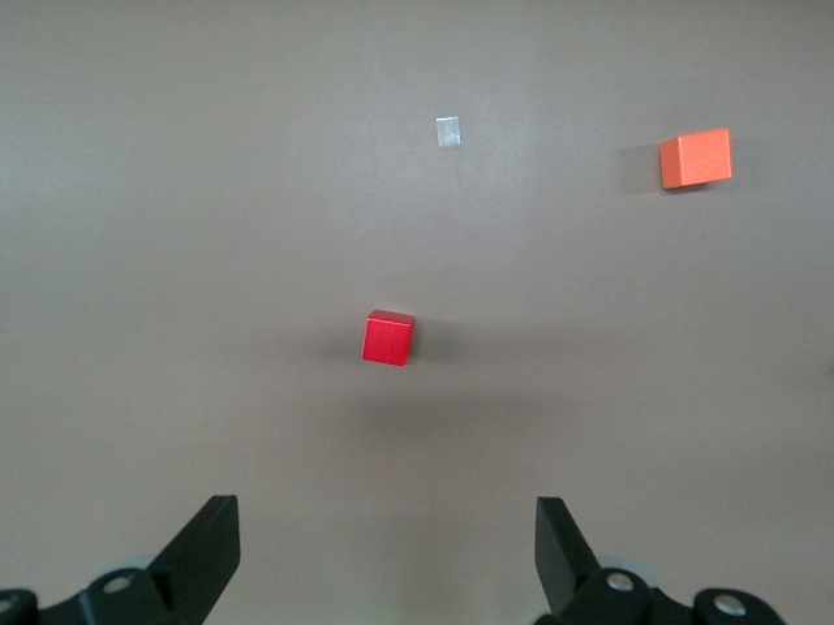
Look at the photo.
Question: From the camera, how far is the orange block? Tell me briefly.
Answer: Looks like 505 mm.

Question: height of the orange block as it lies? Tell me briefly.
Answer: It stands 40 mm high.

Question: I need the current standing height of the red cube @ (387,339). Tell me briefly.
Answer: I'd say 50 mm.

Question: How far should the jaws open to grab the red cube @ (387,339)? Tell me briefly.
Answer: Looks like 48 mm.

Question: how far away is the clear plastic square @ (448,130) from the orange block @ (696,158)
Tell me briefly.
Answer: It comes to 255 mm.

